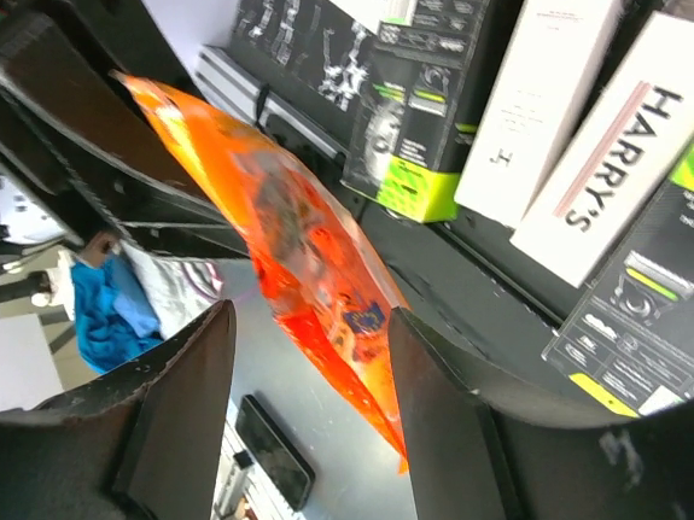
The left/right gap between the gripper fingers and the orange snack packet at (x=330, y=292) measures 8mm to the right.
The forward distance from the fingertips along the gripper's pointing direction to the black box at (x=445, y=29) is 273mm.
The along-axis distance from the fingertips to the orange snack packet at (x=330, y=292) works out to 13mm.
